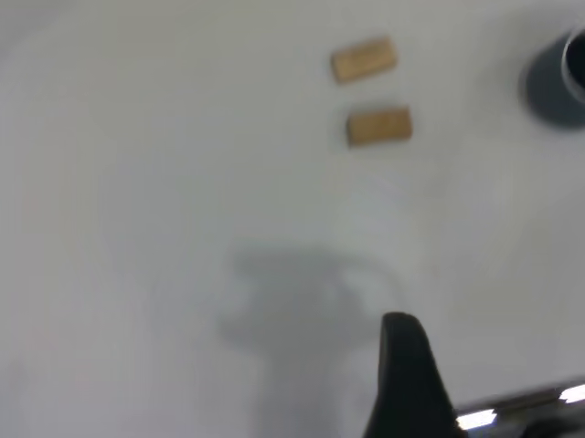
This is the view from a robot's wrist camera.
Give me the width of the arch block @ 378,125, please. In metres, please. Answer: I'd put it at 0.033 metres.
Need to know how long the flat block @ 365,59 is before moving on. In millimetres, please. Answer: About 69 millimetres.
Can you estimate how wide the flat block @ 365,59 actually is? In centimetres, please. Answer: I'd put it at 3.7 centimetres.
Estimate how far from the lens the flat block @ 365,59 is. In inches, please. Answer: Its depth is about 23.0 inches.
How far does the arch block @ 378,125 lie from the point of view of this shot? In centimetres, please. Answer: The arch block @ 378,125 sits about 56.0 centimetres away.
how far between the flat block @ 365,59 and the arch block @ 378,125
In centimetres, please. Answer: Around 7.7 centimetres, point to point.
